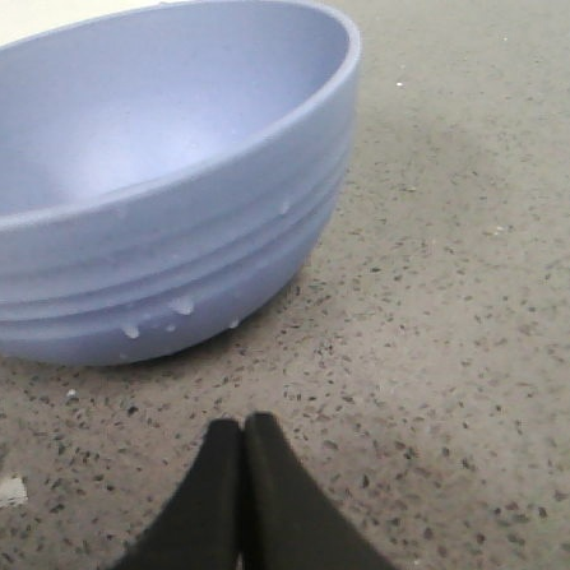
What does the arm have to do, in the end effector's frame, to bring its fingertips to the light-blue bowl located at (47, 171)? 7.5 cm to the left, then 3.0 cm up, then 14.5 cm forward
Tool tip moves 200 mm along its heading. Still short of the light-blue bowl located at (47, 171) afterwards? no
